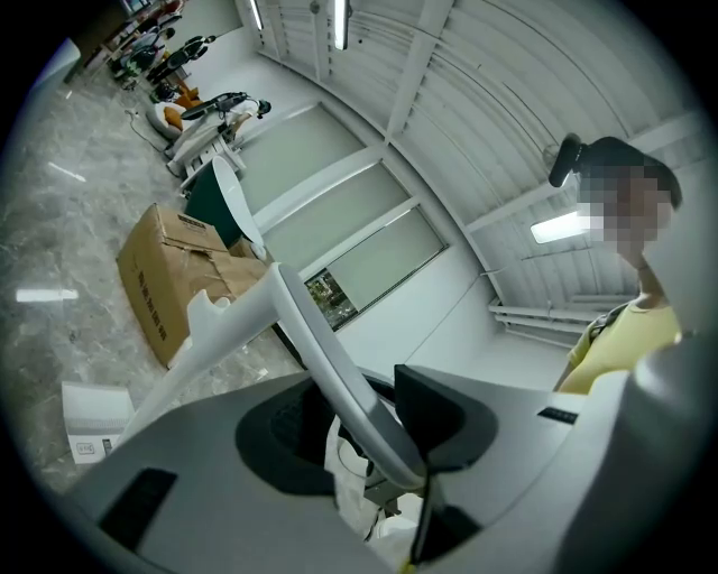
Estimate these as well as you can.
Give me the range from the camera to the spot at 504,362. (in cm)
166.6 cm
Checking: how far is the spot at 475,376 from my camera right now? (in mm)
1833 mm
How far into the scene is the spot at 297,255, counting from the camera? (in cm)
201.6 cm
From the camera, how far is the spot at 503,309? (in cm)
183.0 cm
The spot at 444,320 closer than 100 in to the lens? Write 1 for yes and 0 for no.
1
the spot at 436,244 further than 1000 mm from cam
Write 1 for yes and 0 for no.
1
